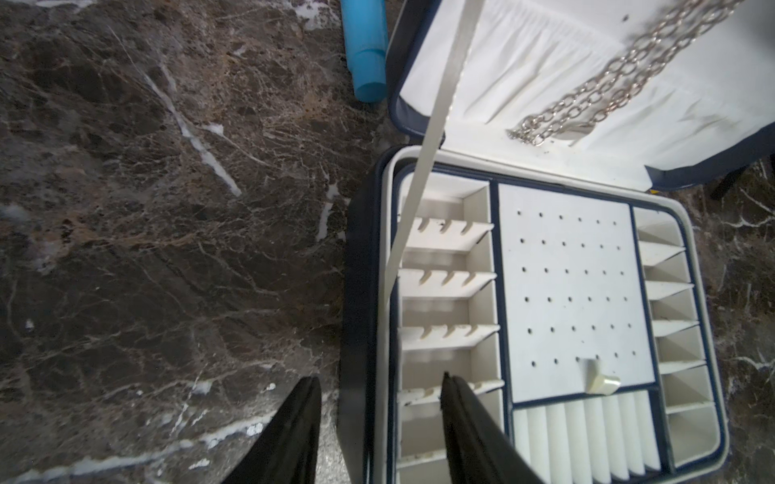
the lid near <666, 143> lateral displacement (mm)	183 right
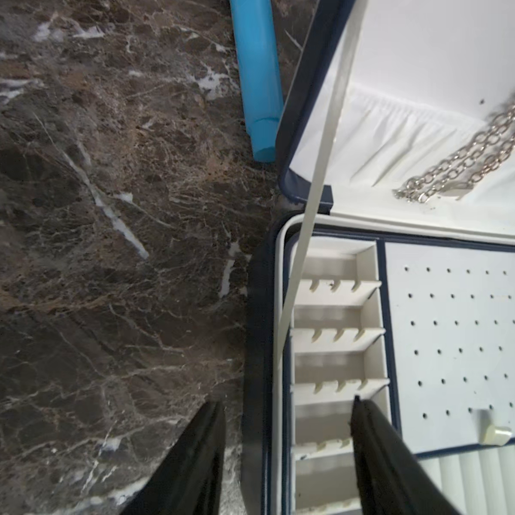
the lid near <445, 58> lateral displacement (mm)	65 right
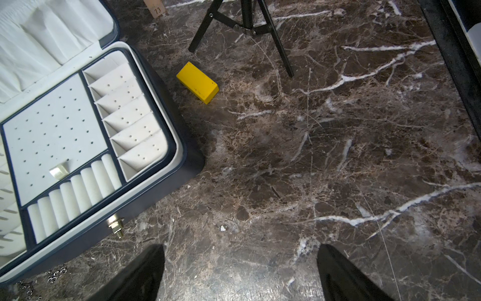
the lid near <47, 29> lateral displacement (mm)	197 left
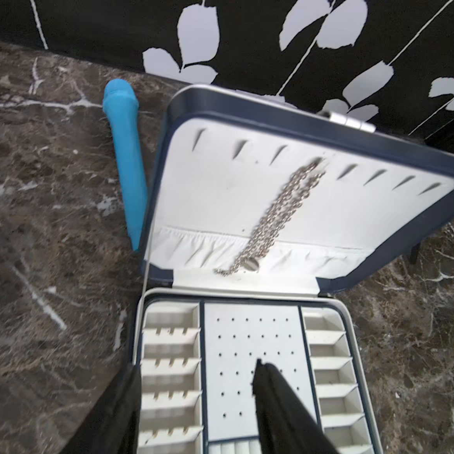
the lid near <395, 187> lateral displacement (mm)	152 right
